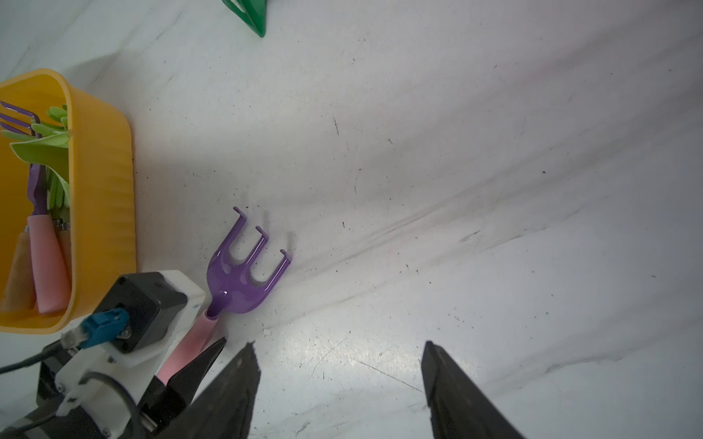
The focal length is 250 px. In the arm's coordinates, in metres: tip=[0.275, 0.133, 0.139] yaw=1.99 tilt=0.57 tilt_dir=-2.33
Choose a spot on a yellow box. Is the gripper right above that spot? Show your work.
Yellow box: pixel (103, 240)
Spot straight below the gripper: (378, 290)
Error right in the image ≈ -0.282 m
Error up in the image ≈ 0.039 m
Image right, in the arm's axes = (cos(yaw), sin(yaw)) = (cos(1.99), sin(1.99)) = (-0.407, 0.913)
Image up, in the arm's axes = (-sin(yaw), cos(yaw)) = (-0.913, -0.407)
Move = error right · image right + error up · image up = -0.282 · (-0.407, 0.913) + 0.039 · (-0.913, -0.407) = (0.079, -0.273) m
New position = tip + move = (0.275, 0.133) + (0.079, -0.273) = (0.354, -0.140) m
Length of the move = √(0.079² + (-0.273)²) = 0.284 m
Lined up (within 0.02 m)? 0.284 ≥ 0.02, so no
